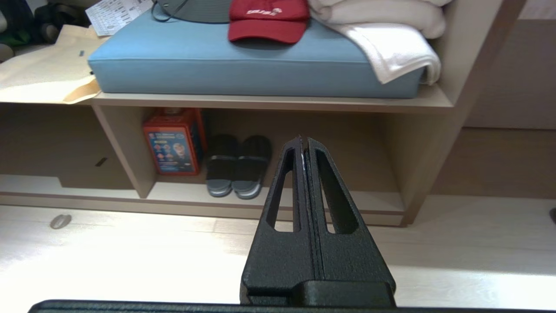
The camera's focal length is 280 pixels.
what is distance between the spot at (495,223) and the spot at (112,187)
Give it in cm. Digits only.
121.6
what is distance between the spot at (84,15) and the spot at (93,262)
Give it in cm. Digits only.
79.2
what is distance between the spot at (515,275) and the spot at (163,61)
Give it in cm. Digits only.
103.5
quick check: the spot at (163,61) or the spot at (112,187) closer to cam?
spot at (163,61)
How far from the camera would you say the spot at (84,15) is (cm)? Digits only.
93.2
Tell me the distance from the camera to the spot at (505,92). Give it in cm. Digits only.
110.1
Which would the camera see as farther away: the spot at (495,223) or the spot at (515,275)?
spot at (495,223)
Report the depth value at the spot at (93,262). Give it in cm. Digits only.
79.4
